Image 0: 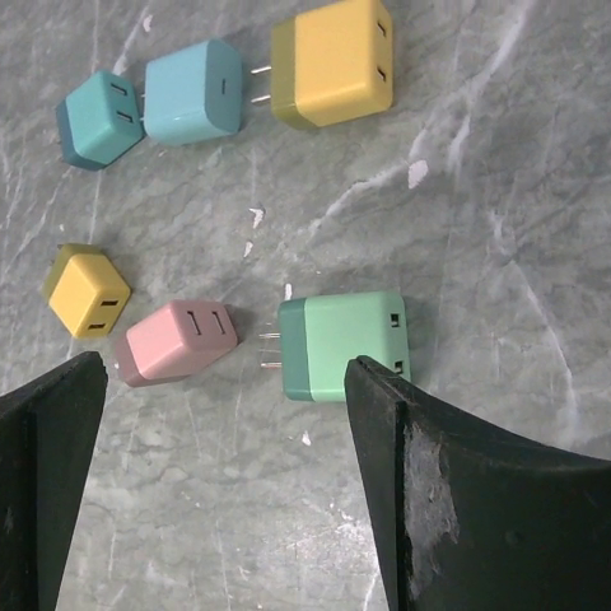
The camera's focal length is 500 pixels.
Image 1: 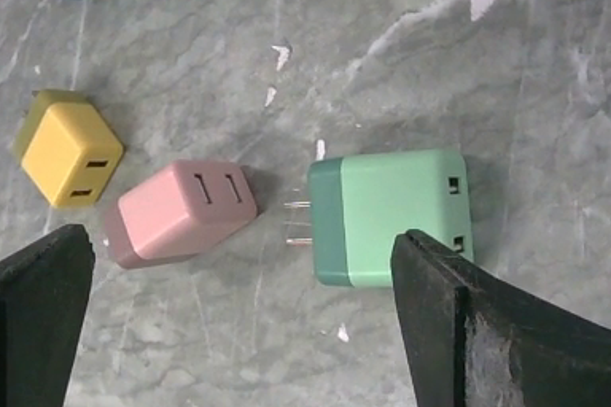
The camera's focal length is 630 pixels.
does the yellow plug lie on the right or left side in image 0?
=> left
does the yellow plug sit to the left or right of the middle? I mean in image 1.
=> left
